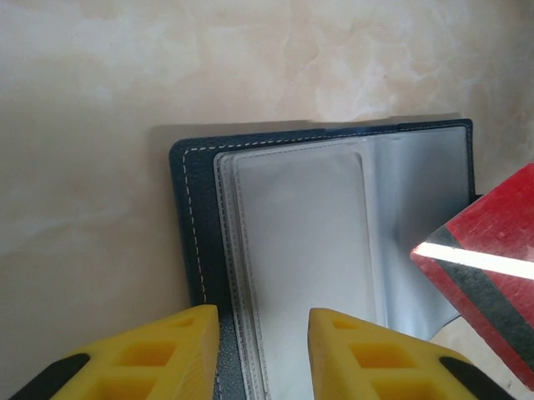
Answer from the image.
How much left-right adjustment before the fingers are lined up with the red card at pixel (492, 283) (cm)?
8.7 centimetres to the right.
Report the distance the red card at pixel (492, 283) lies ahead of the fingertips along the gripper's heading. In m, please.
Approx. 0.029 metres.
